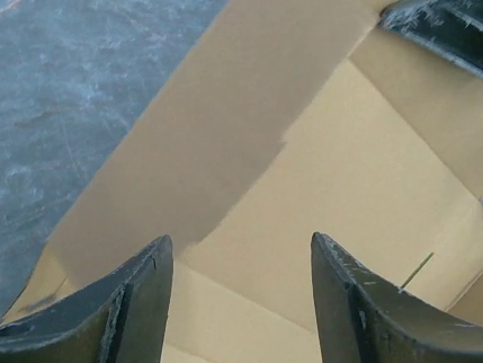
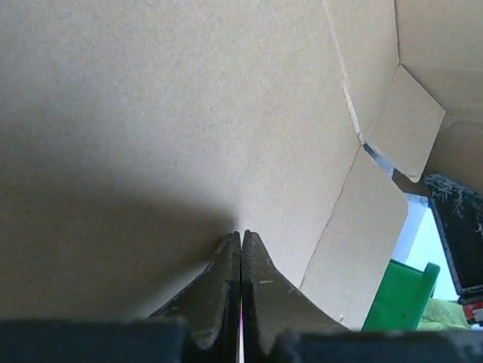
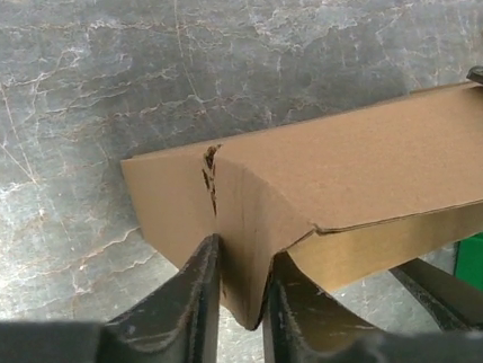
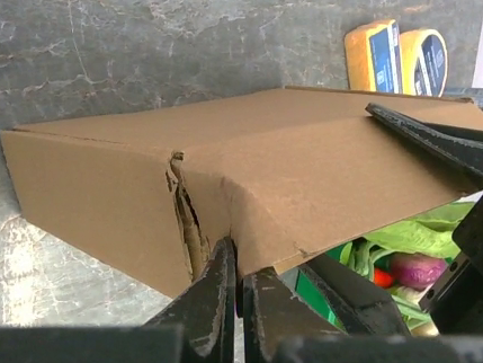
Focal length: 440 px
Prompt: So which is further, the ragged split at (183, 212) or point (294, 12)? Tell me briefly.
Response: Point (294, 12) is the more distant one.

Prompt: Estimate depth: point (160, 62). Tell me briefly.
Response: That's 34.4 cm.

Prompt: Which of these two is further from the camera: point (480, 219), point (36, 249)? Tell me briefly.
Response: It's point (36, 249).

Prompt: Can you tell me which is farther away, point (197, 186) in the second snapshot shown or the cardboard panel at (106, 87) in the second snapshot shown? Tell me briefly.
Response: Point (197, 186) in the second snapshot shown.

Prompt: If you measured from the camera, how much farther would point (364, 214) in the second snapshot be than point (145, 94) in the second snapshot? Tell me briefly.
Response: It's 17.5 cm farther away.

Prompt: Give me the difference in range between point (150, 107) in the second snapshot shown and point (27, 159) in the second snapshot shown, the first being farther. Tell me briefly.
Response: Point (150, 107) in the second snapshot shown is 2.2 cm farther back.

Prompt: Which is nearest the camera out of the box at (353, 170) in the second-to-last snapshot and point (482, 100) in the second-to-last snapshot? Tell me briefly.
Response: Should be the box at (353, 170) in the second-to-last snapshot.

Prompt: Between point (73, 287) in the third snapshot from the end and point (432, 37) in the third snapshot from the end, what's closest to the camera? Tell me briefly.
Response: It looks like point (73, 287) in the third snapshot from the end is nearer.

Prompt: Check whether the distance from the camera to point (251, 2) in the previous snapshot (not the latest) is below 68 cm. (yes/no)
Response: Yes.

